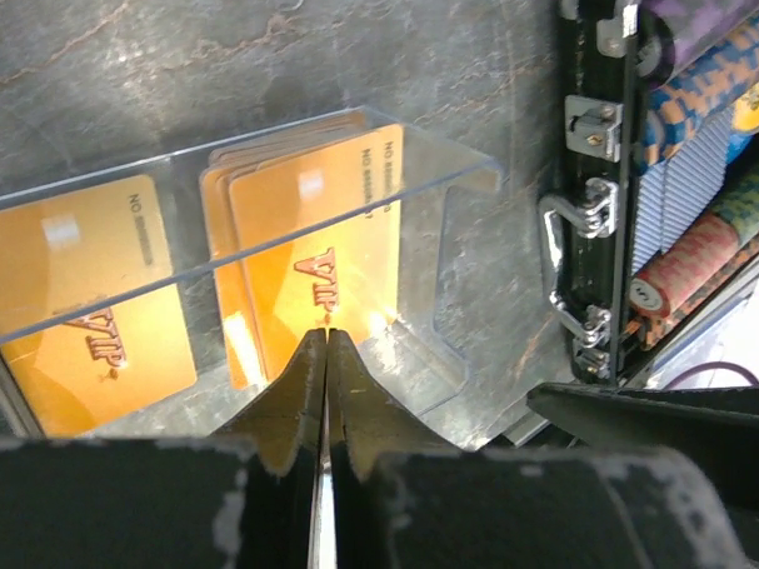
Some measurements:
1. An arm moving in from the image's left side grabs the first object it reaches horizontally. Which is it, the gold card seen at <323, 278> or the orange-gold credit card seen at <65, 250>?
the orange-gold credit card
2. Reading the image from its left edge, does the orange-gold credit card seen at <65, 250> come later than the gold card seen at <323, 278>?
no
